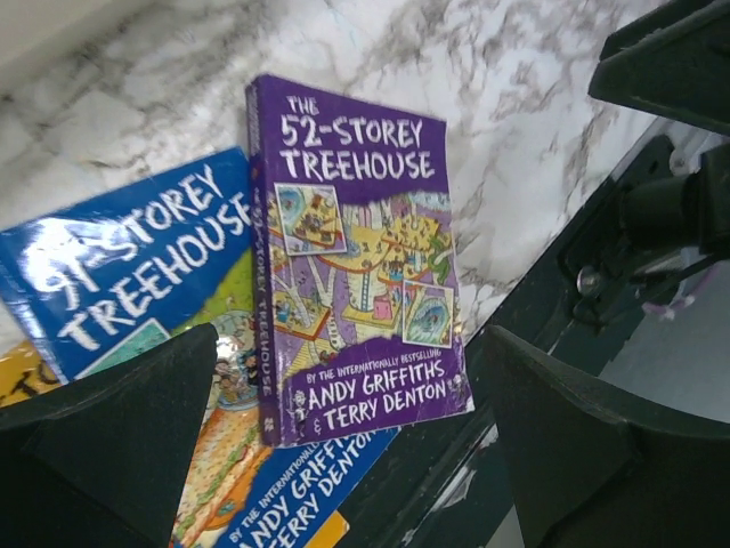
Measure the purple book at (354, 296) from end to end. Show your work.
True size ≈ 19.3 cm
Edge pixels: (335, 95), (368, 430)
Apparent size = √((368 − 335)² + (430 − 95)²) = 337 px
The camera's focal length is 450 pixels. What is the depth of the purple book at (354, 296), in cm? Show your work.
Depth = focal length × true size / apparent size = 450 × 19.3 / 337 = 25.8 cm
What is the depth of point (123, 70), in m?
0.24
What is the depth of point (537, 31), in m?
0.38
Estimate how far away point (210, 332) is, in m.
0.15
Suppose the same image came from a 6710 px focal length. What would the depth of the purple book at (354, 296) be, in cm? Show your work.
Depth = focal length × true size / apparent size = 6710 × 19.3 / 337 = 384.3 cm
